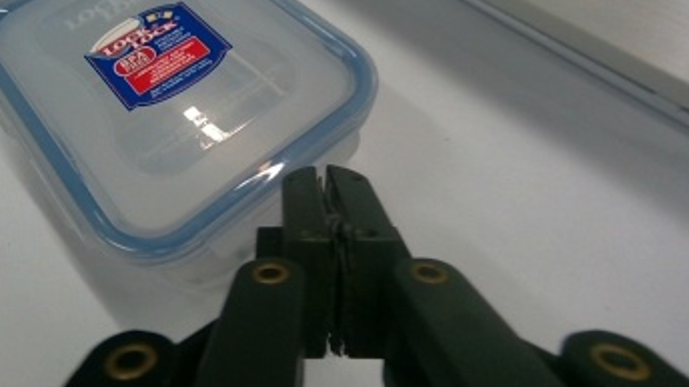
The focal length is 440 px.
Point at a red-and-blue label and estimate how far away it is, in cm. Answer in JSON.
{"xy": [169, 89], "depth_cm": 12.6}
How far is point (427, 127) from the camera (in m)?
0.175
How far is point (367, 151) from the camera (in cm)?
17.2
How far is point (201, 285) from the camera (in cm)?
14.9
